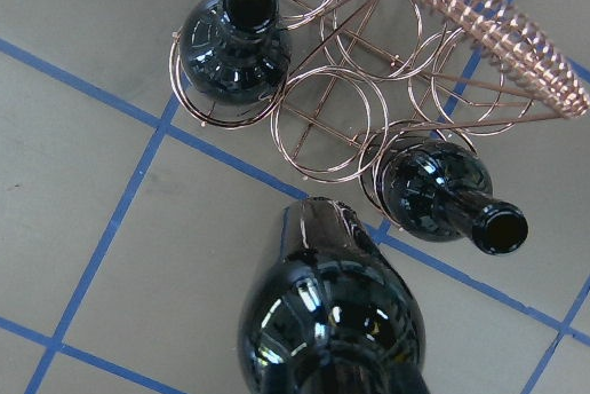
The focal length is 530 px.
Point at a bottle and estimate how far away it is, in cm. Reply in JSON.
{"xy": [431, 183], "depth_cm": 35.0}
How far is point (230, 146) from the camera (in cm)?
49.5
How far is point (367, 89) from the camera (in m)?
0.501
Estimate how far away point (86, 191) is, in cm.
48.7
